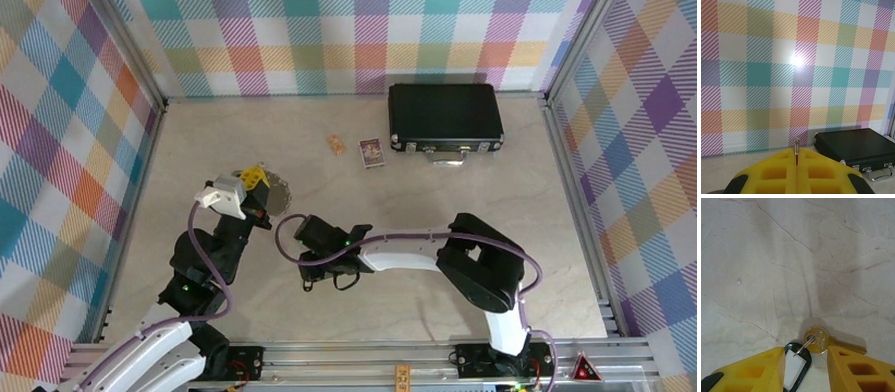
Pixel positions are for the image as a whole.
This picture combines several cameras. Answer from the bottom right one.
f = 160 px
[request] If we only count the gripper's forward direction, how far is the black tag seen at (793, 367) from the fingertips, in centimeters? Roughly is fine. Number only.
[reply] 1
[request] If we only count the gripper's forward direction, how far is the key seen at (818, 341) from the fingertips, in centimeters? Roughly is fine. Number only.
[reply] 1
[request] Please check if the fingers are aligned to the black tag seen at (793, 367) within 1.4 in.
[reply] Yes
